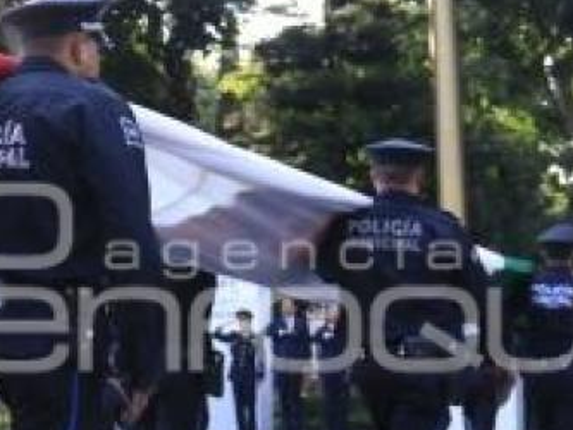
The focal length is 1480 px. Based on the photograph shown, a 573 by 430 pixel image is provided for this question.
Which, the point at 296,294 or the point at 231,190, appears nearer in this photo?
the point at 231,190

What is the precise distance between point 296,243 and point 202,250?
45cm

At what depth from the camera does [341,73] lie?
2351 cm

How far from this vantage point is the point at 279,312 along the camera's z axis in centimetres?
1852

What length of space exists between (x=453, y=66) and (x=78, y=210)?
13.4 m

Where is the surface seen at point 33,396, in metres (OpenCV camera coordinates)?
(-0.68, 0.49, 3.95)

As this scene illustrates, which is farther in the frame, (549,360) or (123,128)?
(549,360)

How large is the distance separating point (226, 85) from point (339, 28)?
119 inches

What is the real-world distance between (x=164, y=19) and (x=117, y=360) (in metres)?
18.8

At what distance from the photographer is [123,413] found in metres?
4.25

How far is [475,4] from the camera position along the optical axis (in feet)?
81.5

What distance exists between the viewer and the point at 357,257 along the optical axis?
661 centimetres

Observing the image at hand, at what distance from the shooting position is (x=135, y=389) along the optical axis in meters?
4.22

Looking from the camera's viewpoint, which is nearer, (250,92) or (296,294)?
(296,294)

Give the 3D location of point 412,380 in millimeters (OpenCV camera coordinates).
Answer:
(527, 700, 6284)

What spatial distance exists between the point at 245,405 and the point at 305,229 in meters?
11.2

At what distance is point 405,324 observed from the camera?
20.9ft

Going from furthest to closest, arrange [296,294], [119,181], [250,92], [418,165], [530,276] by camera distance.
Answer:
1. [250,92]
2. [530,276]
3. [296,294]
4. [418,165]
5. [119,181]

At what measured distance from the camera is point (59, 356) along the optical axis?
155 inches

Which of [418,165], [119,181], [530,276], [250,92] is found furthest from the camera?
[250,92]

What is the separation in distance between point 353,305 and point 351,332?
12cm

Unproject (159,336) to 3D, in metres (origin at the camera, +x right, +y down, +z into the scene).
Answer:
(-0.37, 0.35, 4.24)

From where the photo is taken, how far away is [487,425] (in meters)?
12.9
